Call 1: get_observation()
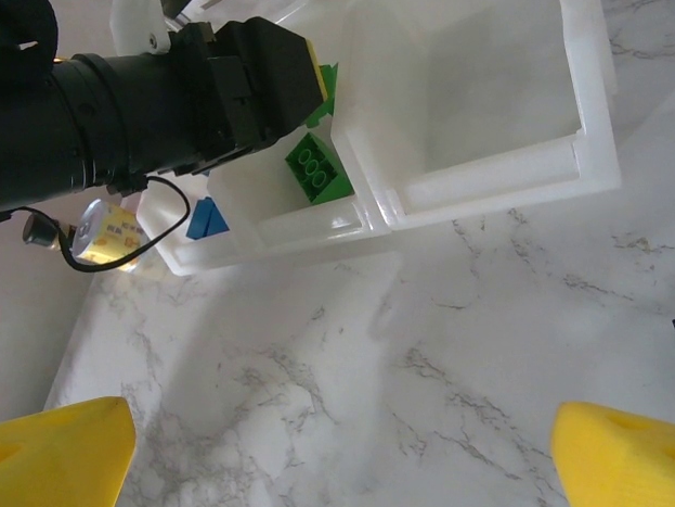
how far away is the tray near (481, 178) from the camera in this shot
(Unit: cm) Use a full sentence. From the viewpoint of this photo, the tray near (481, 178) is 21.6 cm away.
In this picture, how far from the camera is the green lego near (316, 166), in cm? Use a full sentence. Along the camera's viewing axis, the green lego near (316, 166) is 33.0 cm out.
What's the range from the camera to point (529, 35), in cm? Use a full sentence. Looking through the camera, point (529, 35) is about 27.0 cm away.
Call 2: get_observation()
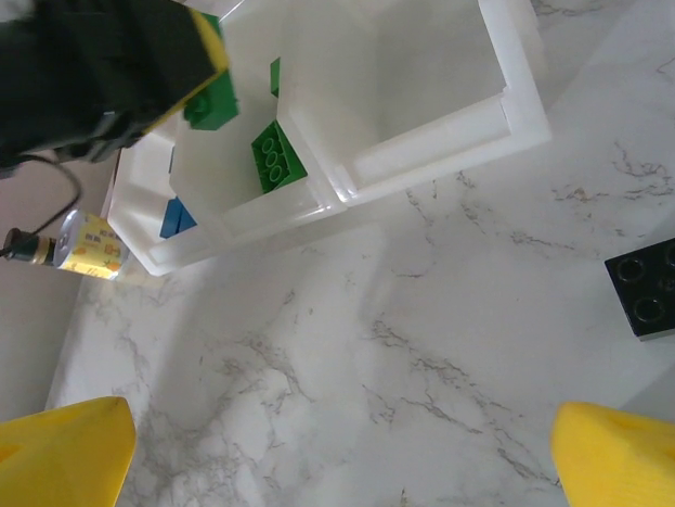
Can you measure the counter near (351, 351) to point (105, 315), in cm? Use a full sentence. Taking depth into account, the counter near (351, 351) and point (105, 315) are 40.4 cm apart.
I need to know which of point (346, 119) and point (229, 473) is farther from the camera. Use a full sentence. Depth comparison of point (346, 119) and point (229, 473): the farther is point (229, 473).
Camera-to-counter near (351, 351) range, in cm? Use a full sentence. From the lens, the counter near (351, 351) is about 26.8 cm away.
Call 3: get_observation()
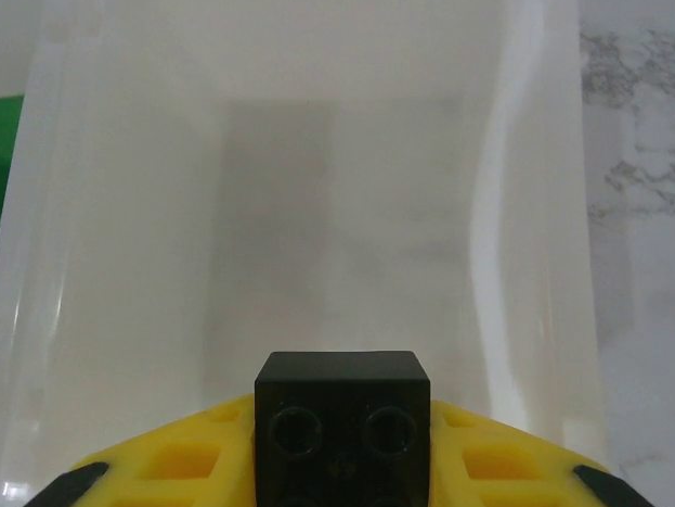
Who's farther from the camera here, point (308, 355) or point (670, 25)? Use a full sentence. Between point (308, 355) and point (670, 25), the greater distance from the camera belongs to point (670, 25).
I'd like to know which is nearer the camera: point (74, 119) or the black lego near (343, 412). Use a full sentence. Of point (74, 119) and the black lego near (343, 412), nearest the camera position is the black lego near (343, 412).
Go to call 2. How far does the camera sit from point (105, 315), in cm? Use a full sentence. Point (105, 315) has a depth from the camera of 53.6 cm.
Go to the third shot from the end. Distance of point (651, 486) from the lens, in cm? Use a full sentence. Measured from the camera, point (651, 486) is 6.4 cm away.
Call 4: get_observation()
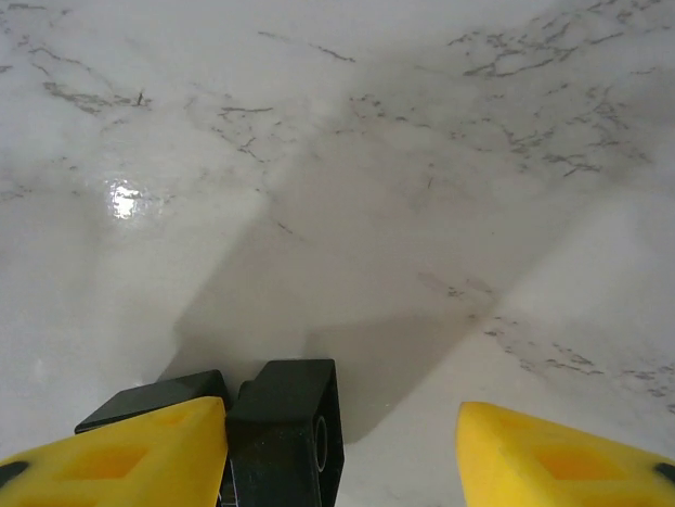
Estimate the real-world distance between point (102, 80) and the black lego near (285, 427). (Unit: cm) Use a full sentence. Taking depth into account, point (102, 80) and the black lego near (285, 427) are 9.9 cm apart.
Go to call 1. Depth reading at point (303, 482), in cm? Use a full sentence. The camera depth at point (303, 482) is 27.4 cm.
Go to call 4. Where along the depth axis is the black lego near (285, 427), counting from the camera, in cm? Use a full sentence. The distance from the camera to the black lego near (285, 427) is 8.7 cm.
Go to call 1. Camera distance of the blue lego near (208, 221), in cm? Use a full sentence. The z-distance from the camera to the blue lego near (208, 221) is 39.0 cm.
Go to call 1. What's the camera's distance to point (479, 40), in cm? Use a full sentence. The range from the camera to point (479, 40) is 29.5 cm.
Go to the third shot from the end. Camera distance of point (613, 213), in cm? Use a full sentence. Measured from the camera, point (613, 213) is 19.0 cm away.
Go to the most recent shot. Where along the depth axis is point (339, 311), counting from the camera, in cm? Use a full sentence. The range from the camera to point (339, 311) is 11.7 cm.
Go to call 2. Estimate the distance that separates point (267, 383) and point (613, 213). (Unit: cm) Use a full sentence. As the crow flies, point (267, 383) to point (613, 213) is 24.0 cm.
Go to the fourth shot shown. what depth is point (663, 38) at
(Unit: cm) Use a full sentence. The distance from the camera to point (663, 38) is 9.9 cm.
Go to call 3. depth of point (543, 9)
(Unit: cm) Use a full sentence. The distance from the camera to point (543, 9) is 9.7 cm.
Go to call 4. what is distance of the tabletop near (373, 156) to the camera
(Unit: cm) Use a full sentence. The camera sees the tabletop near (373, 156) at a depth of 10.9 cm.
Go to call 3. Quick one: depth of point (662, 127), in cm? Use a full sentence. Point (662, 127) has a depth from the camera of 16.6 cm.
